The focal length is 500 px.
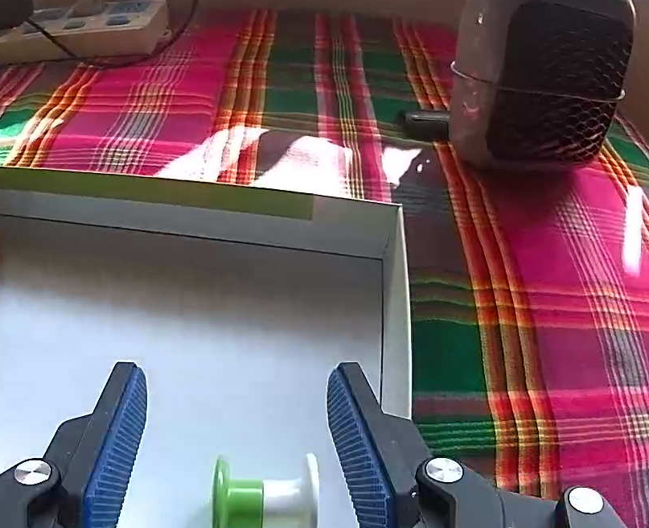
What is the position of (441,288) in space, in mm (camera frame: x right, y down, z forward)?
(56, 12, 230)

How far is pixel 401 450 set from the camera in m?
0.087

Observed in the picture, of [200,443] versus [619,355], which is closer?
[200,443]

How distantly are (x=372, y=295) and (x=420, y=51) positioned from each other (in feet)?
0.945

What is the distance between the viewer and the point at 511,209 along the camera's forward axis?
275 mm

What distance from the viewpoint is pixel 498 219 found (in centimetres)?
26.7

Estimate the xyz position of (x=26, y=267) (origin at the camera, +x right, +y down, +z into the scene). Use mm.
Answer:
(-141, 2, 205)

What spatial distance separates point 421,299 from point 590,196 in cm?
16.7

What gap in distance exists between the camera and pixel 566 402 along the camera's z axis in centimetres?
19.6

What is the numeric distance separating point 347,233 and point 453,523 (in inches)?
6.46

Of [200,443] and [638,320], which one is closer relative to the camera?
[200,443]

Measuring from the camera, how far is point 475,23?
0.238 meters

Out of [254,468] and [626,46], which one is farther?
[626,46]

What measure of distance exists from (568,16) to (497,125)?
0.076m

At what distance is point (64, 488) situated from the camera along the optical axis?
0.221 feet

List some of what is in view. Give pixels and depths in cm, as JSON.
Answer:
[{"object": "tray", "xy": [397, 291], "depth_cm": 19.3}]

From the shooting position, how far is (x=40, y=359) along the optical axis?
6.98 inches

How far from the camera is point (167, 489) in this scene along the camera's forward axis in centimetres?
15.3
